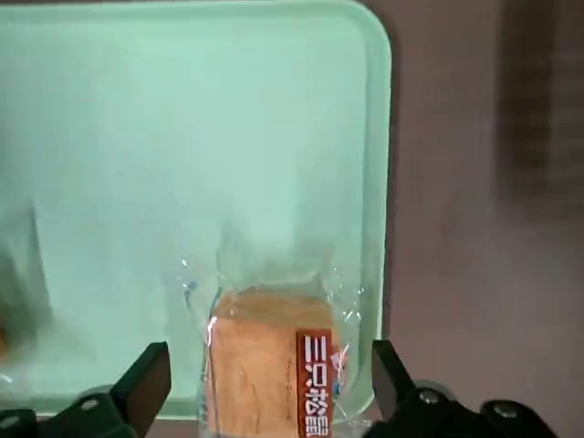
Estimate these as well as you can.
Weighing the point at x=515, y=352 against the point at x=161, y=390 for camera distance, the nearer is the point at x=161, y=390.
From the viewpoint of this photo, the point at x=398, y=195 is 22.4 cm away.
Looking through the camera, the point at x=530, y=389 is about 24.1 cm away.
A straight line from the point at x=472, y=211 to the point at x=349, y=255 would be 8.3 cm long.
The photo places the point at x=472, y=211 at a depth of 22.4 cm.
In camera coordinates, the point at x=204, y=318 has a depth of 24.1 cm.
